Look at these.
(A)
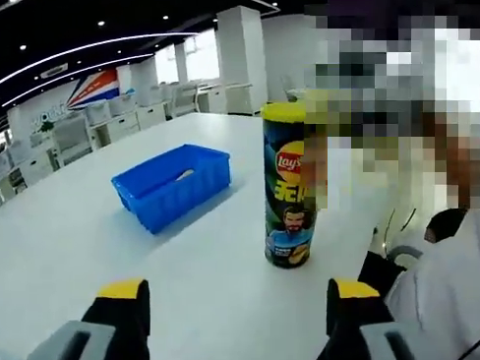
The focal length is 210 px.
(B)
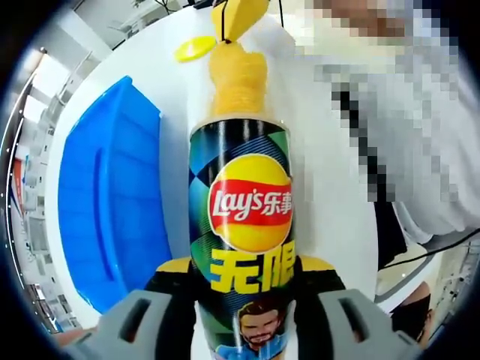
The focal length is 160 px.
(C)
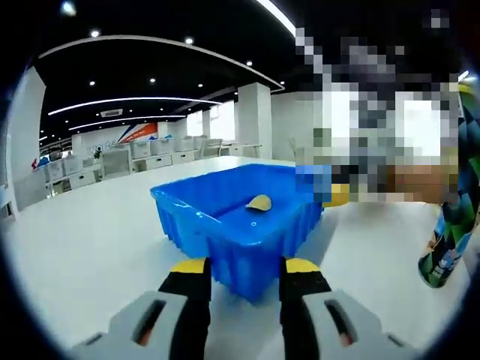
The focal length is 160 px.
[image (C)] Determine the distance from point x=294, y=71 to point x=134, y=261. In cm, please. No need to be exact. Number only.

447

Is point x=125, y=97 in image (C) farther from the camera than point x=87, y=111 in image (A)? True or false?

True.

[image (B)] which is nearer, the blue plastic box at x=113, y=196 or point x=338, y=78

blue plastic box at x=113, y=196

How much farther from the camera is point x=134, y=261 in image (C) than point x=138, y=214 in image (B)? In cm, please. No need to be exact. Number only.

3

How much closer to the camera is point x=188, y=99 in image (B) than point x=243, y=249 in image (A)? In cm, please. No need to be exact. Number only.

15

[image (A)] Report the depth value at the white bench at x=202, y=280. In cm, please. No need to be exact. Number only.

26

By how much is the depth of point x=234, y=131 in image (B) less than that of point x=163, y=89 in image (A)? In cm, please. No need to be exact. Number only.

238

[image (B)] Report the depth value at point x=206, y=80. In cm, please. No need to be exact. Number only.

16

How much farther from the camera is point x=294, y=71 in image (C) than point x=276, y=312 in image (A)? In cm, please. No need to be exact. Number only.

298

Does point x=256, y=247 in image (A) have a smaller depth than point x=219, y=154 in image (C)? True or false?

True.

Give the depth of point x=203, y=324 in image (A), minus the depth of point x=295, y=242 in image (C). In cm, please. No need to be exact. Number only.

6

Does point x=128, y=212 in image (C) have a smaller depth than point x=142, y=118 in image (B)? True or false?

False.

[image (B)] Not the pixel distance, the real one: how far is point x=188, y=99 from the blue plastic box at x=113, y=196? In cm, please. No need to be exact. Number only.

14

